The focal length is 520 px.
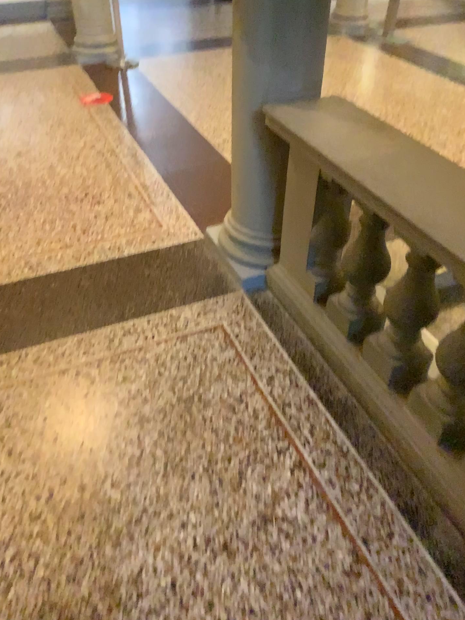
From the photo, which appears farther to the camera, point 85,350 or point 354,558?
point 85,350

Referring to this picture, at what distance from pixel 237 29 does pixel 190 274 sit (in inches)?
45.1

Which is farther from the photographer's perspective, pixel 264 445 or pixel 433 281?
pixel 264 445

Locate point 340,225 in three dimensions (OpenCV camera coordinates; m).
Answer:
(0.43, -0.34, 2.07)

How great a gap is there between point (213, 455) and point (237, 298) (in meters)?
0.89

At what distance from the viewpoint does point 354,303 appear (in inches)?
79.9

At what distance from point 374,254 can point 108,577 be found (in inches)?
55.8

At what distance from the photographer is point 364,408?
6.62 feet

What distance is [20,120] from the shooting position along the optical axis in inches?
177

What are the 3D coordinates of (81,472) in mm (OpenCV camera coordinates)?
(-531, 569, 1835)

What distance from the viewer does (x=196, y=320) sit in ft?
7.97

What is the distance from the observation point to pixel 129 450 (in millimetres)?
1903

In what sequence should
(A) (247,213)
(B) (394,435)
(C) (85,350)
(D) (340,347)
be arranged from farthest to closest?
(A) (247,213)
(C) (85,350)
(D) (340,347)
(B) (394,435)

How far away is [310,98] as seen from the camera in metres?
2.16

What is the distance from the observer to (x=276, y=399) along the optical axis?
6.84 feet

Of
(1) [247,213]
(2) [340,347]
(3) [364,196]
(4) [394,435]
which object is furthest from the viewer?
(1) [247,213]

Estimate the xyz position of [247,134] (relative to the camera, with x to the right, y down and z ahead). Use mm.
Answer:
(64, -759, 2254)

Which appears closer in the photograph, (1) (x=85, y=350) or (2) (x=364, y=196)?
(2) (x=364, y=196)

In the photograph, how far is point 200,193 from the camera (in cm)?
340

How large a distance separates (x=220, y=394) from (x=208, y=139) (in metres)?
2.49

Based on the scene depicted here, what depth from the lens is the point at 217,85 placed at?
4832 mm

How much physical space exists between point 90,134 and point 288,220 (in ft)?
8.82

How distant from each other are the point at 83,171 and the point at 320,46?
2.10 meters
